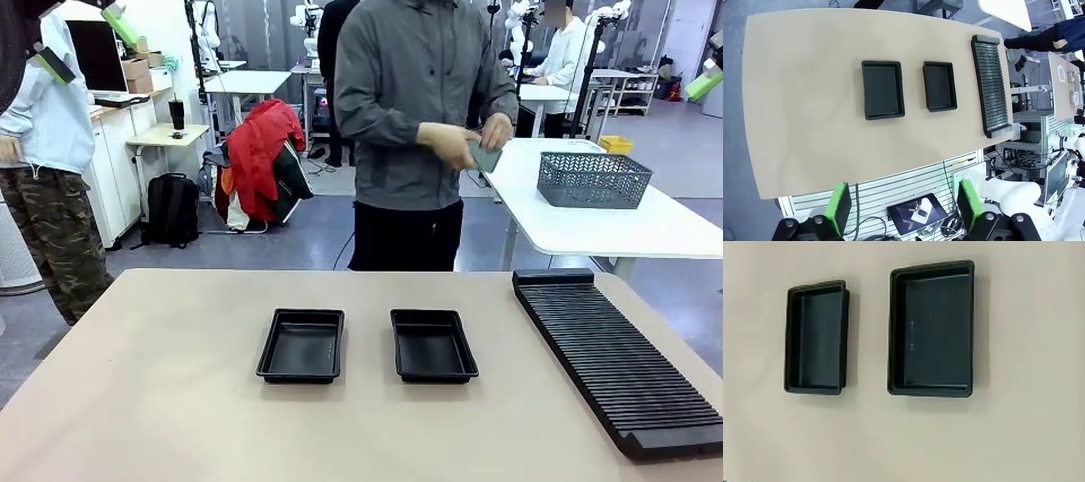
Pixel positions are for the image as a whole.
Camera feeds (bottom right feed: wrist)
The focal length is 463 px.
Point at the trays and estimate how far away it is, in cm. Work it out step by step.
Pixel: (816, 336)
Opposite edges: (814, 392), (818, 284)
Size in the image = sqrt((818 - 814)**2 + (392 - 284)**2) = 108 px
Real size ~ 19.0 cm
Distance = focal length * real size / size in the image = 463 * 19.0 / 108 = 81.5 cm
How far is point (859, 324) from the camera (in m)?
0.75
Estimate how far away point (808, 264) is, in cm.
81.2
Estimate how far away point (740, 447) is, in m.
0.94
